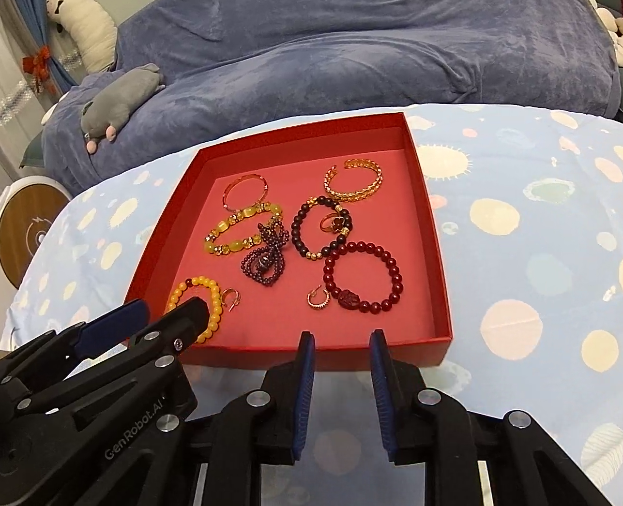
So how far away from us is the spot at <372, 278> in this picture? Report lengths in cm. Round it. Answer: 22
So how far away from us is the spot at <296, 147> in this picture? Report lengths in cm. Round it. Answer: 32
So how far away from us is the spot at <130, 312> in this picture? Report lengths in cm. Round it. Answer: 15
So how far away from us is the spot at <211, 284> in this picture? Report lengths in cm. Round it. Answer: 25
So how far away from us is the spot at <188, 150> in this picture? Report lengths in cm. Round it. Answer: 46
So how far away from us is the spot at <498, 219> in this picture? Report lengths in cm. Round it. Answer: 22
